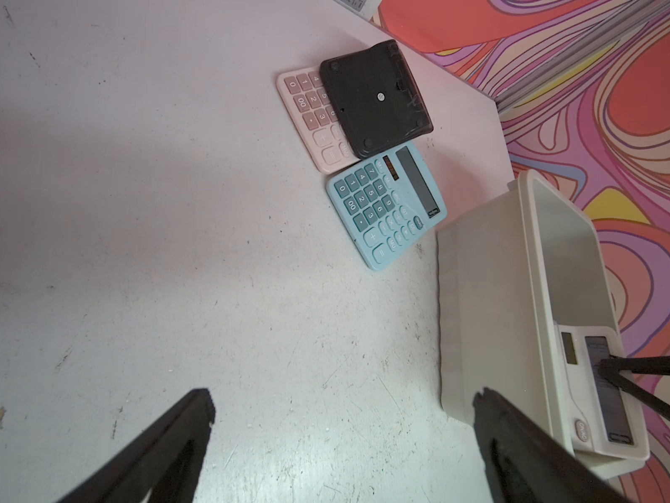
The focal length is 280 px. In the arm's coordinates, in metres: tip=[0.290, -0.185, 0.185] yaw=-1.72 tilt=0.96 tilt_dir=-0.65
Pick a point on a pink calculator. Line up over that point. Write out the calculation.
Pink calculator: at (301, 89)
Spot straight below the gripper: (221, 375)
Offset right in the picture ≈ 0.048 m
Offset up in the picture ≈ 0.291 m
Picture right, in the arm's axes = (cos(yaw), sin(yaw)) = (cos(-1.72), sin(-1.72)) = (-0.149, -0.989)
Picture up, in the arm's axes = (-sin(yaw), cos(yaw)) = (0.989, -0.149)
Move = offset right × picture right + offset up × picture up = 0.048 × (-0.149, -0.989) + 0.291 × (0.989, -0.149) = (0.281, -0.091) m
New position = tip + move = (0.290, -0.185) + (0.281, -0.091) = (0.571, -0.276) m
Length of the move = √(0.281² + (-0.091)²) = 0.295 m
Already lined up (within 0.02 m)? 0.295 ≥ 0.02, so no
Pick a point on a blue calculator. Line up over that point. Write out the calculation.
Blue calculator: at (385, 196)
Spot straight below the gripper: (221, 375)
Offset right in the picture ≈ 0.166 m
Offset up in the picture ≈ 0.191 m
Picture right, in the arm's axes = (cos(yaw), sin(yaw)) = (cos(-1.72), sin(-1.72)) = (-0.149, -0.989)
Picture up, in the arm's axes = (-sin(yaw), cos(yaw)) = (0.989, -0.149)
Move = offset right × picture right + offset up × picture up = 0.166 × (-0.149, -0.989) + 0.191 × (0.989, -0.149) = (0.164, -0.193) m
New position = tip + move = (0.290, -0.185) + (0.164, -0.193) = (0.454, -0.378) m
Length of the move = √(0.164² + (-0.193)²) = 0.253 m
Already lined up (within 0.02 m)? 0.253 ≥ 0.02, so no
